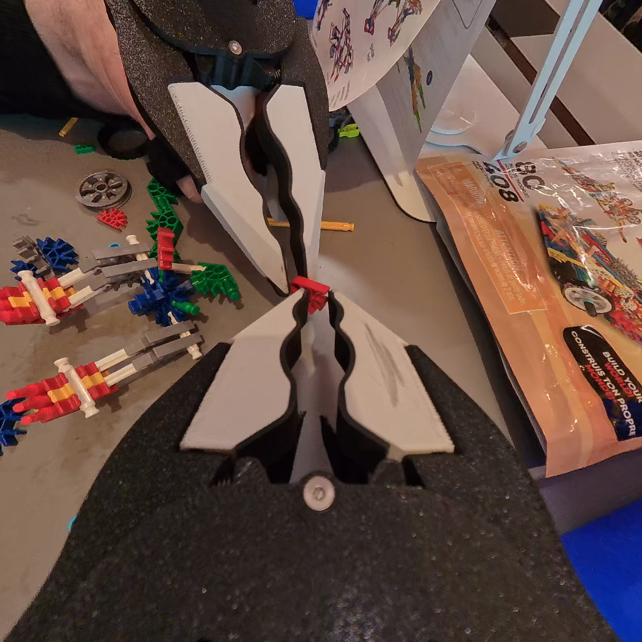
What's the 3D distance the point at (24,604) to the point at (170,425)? about 16.5 centimeters
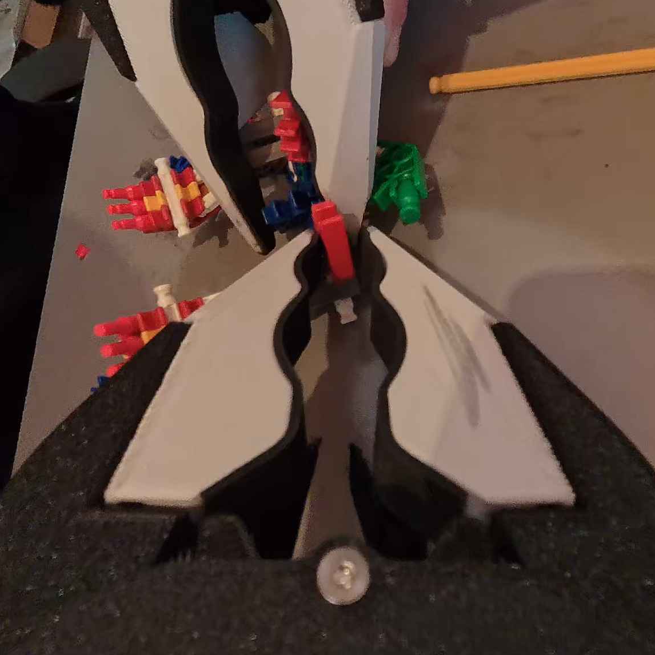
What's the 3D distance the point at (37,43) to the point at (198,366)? about 250.5 centimeters
